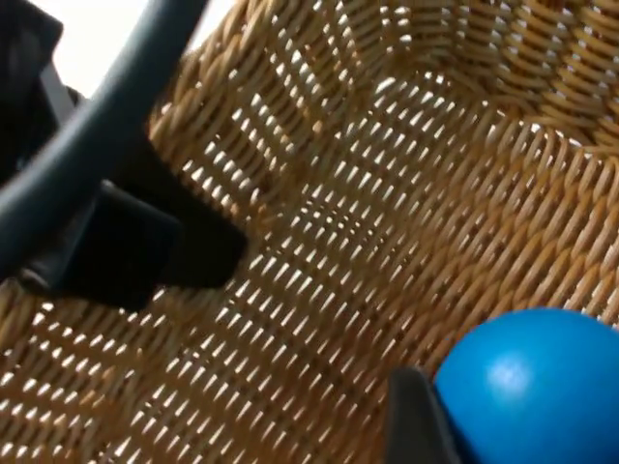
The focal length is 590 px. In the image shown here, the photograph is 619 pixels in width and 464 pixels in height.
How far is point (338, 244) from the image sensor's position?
0.223 m

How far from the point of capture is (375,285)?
0.216 metres

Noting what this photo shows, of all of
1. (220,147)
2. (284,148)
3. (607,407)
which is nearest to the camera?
(607,407)

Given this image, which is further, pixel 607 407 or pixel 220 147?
pixel 220 147

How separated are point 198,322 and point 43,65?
4.46 inches

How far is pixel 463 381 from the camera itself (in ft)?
0.334

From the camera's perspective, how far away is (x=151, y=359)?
0.707 ft

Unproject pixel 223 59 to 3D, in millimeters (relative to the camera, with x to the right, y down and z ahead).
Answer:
(-27, -59, 185)

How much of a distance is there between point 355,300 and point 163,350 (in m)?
0.073

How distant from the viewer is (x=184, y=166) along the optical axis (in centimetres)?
19.1

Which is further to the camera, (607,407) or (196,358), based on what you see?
(196,358)

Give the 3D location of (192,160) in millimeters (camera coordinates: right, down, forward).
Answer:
(-38, -29, 193)

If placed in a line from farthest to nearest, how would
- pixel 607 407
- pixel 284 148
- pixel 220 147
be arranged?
pixel 284 148
pixel 220 147
pixel 607 407

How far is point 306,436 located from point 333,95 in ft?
0.413

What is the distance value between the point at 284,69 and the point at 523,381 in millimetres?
142

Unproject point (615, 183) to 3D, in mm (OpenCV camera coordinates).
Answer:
(111, -24, 215)

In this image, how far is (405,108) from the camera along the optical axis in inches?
9.28

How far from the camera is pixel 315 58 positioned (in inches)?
8.31

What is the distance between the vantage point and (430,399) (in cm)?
10.0

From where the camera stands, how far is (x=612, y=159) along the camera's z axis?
0.716 ft

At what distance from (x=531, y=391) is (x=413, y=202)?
13.6cm

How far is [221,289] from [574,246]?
12.9cm
